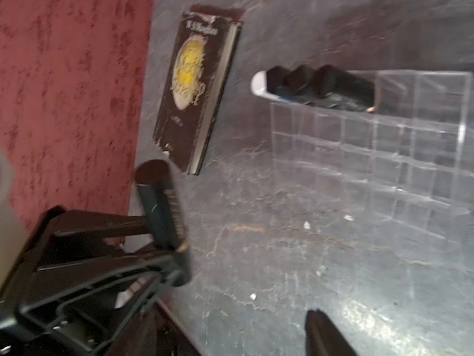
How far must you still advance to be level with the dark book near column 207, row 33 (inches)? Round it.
16
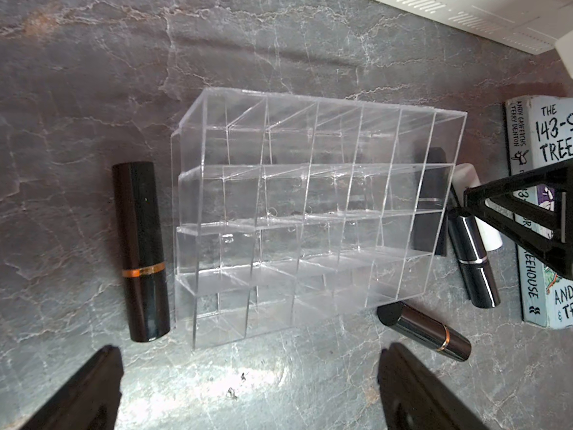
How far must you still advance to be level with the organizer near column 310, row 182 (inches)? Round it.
5
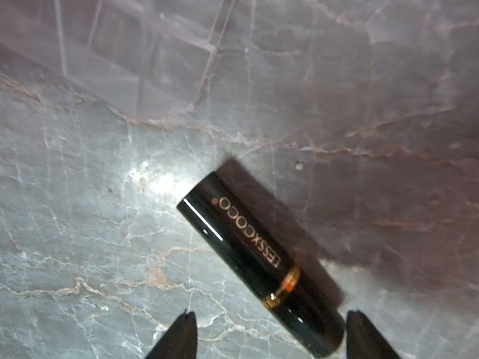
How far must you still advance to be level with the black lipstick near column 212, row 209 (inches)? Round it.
1
